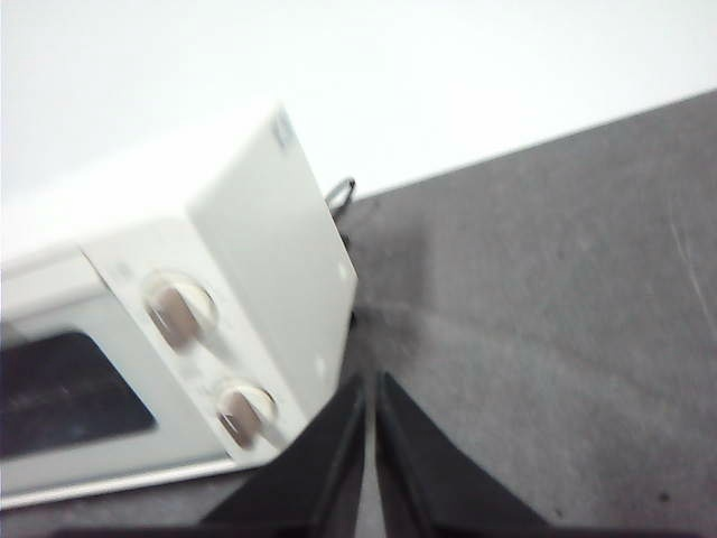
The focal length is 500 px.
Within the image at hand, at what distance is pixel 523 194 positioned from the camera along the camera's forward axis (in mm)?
574

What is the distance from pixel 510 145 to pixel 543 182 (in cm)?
11.8

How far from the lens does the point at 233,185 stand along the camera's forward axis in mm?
285

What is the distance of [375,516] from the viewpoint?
0.298 metres

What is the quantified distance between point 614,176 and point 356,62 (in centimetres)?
33.8

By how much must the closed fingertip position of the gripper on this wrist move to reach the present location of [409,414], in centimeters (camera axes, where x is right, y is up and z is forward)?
(0.7, 0.1, -2.6)

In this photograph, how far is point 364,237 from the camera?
0.628m

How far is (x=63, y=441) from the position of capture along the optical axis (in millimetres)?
350

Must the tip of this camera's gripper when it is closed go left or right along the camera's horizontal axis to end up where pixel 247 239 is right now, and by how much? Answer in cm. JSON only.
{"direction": "left", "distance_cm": 6.9}

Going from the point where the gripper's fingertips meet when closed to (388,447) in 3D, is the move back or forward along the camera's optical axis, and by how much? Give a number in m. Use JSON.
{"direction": "back", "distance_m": 0.028}

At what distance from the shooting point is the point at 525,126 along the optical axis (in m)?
0.667

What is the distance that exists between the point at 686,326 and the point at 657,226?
13.2 centimetres

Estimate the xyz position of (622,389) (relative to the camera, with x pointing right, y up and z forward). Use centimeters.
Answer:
(15.6, -7.5, 31.1)

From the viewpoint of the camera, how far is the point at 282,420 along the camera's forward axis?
305 millimetres

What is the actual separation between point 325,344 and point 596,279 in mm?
223

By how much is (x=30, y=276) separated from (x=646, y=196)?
19.57 inches

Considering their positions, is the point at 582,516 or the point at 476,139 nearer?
the point at 582,516

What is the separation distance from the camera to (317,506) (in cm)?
7.0

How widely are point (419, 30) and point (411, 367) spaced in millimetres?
429

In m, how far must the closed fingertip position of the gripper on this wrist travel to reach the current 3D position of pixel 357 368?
0.297

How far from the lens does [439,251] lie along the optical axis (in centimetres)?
53.2

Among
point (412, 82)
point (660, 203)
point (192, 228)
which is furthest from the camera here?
point (412, 82)

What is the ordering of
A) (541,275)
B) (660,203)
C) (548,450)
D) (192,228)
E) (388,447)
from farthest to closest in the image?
(660,203) → (541,275) → (548,450) → (192,228) → (388,447)

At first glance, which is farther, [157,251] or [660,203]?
[660,203]

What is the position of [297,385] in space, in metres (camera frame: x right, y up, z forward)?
(-0.042, -0.070, 0.302)

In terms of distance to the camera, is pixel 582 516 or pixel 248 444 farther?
pixel 248 444

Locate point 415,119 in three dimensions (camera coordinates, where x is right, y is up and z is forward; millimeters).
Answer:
(63, 198, 676)
